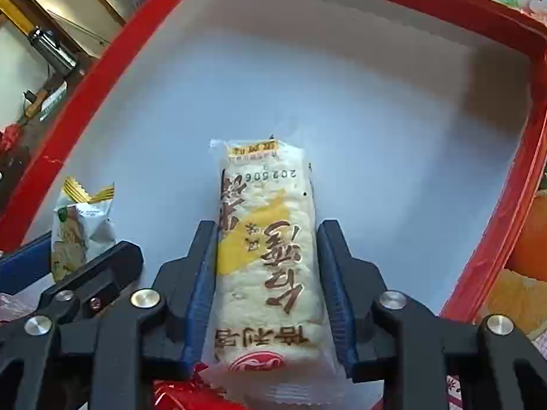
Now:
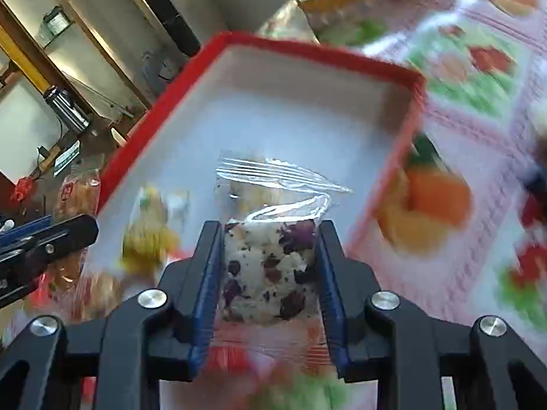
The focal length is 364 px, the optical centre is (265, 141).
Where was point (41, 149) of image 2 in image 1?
[28, 93]
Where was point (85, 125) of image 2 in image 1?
[73, 66]
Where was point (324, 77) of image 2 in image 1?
[369, 17]
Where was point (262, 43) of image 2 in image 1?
out of view
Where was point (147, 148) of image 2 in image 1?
[90, 124]
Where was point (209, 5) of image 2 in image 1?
out of view
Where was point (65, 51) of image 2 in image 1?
out of view
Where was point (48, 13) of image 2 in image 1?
out of view
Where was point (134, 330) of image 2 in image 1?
on the gripper
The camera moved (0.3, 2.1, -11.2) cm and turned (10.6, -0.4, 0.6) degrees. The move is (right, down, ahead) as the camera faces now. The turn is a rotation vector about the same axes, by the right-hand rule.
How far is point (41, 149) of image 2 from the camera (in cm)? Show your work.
Match in image 1: (28, 93)
Lens distortion: too large to triangulate
Depth by eye ≈ 170.7 cm
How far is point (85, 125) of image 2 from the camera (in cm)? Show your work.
Match in image 1: (73, 66)
Lens distortion: too large to triangulate
Depth by eye ≈ 174.9 cm
